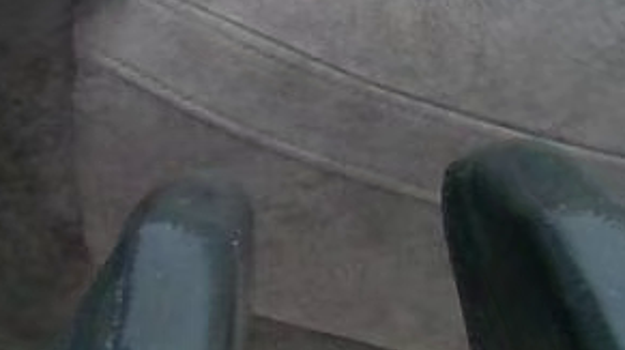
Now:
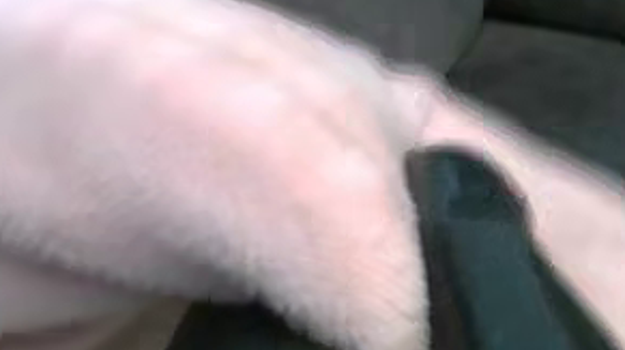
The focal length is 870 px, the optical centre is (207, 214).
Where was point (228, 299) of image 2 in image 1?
moved
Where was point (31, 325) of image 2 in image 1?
out of view
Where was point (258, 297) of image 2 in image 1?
moved
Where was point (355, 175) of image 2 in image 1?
out of view
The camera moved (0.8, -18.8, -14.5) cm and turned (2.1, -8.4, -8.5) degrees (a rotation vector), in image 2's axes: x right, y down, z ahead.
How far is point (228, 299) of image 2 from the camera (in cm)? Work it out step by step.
Same point in image 1: it moved, so can't triangulate
Depth by eye: about 6.3 cm
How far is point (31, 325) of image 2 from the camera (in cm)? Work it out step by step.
Same point in image 1: out of view, so can't triangulate
Depth by eye: about 7.5 cm
